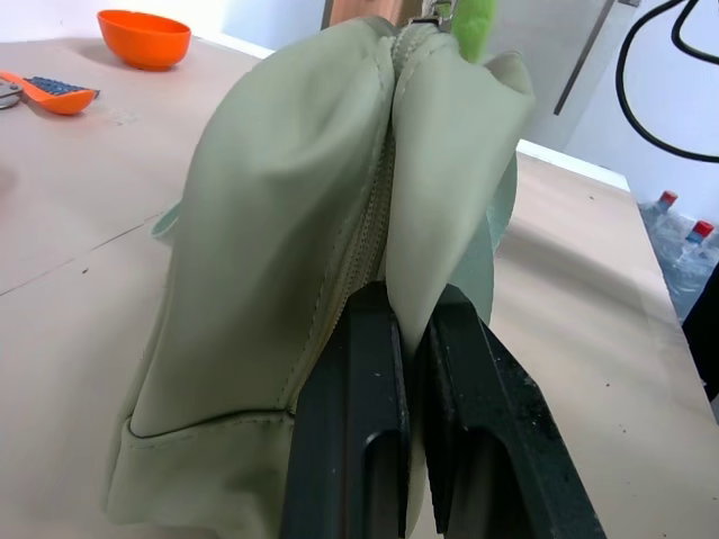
- Between the orange spoon near [44, 95] and the surface at [569, 198], what's the distance? Use a full sentence.
- The orange spoon near [44, 95] and the surface at [569, 198] are 58.2 centimeters apart.
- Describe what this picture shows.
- A black gripper holds the edge of a pale green zippered bag on a light table, with an orange bowl and an orange utensil behind it and bottles with red caps off to the right.
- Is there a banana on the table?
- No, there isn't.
- Camera distance of the surface at [600, 388]? Use a full sentence.
- The surface at [600, 388] has a depth from the camera of 27.1 centimeters.
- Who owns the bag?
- The photo can't show that.
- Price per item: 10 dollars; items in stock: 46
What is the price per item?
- 10 dollars
- Which is further off, the orange spoon near [44, 95] or the surface at [569, 198]? Use a full sentence.
- Measured from the camera, the farther of the orange spoon near [44, 95] and the surface at [569, 198] is the surface at [569, 198].
